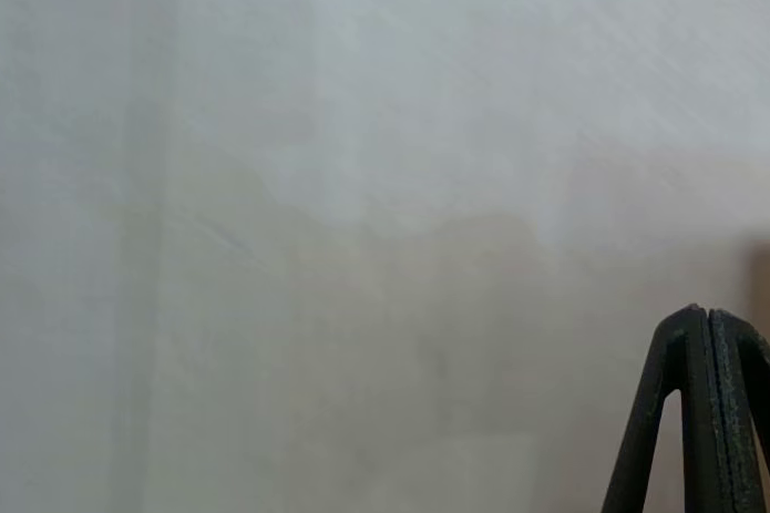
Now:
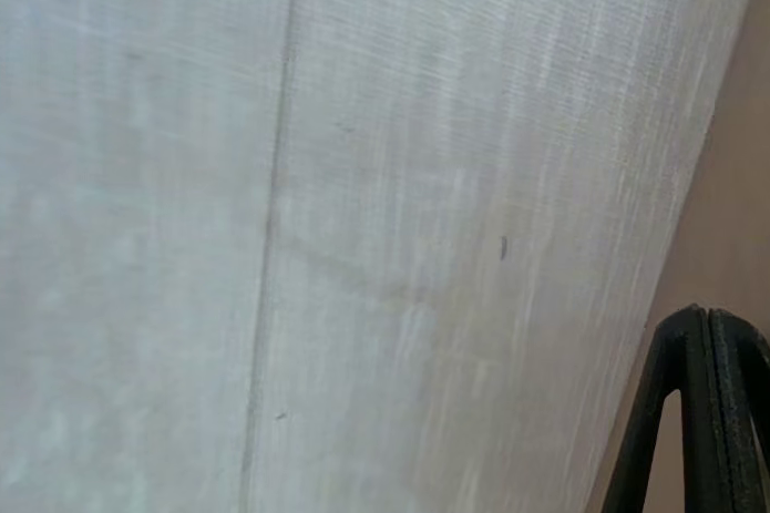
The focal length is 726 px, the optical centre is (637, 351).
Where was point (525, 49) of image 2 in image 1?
[461, 123]
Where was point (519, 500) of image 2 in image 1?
out of view
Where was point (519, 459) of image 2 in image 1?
out of view
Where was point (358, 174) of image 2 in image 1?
[275, 297]
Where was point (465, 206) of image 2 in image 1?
[411, 318]
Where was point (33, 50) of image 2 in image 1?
out of view
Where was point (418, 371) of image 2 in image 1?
out of view
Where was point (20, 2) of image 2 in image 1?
out of view
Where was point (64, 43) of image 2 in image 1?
out of view
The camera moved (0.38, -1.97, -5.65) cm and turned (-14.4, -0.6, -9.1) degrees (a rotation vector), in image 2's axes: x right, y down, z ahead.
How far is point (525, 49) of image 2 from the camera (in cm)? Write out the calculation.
Same point in image 1: (461, 123)
Lens distortion: small
Corrected for the turn = (461, 123) rotated by (14.4, 0.6, 9.1) degrees = (506, -127)
Shift in y = -127 − 49 = -176 px
Pixels from centre = -127 − 351 = -478 px
Depth = (focal length × move down − pixels from centre × move ahead) ÷ shift = (726 × (-1.97) − (-478) × (-5.65)) ÷ (-176) = (-1430.22 − 2700.7) ÷ (-176) = -4130.92 ÷ (-176) = 23.5 cm
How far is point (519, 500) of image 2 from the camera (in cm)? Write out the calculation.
Same point in image 1: out of view, so can't triangulate
Depth ≈ 30.9 cm
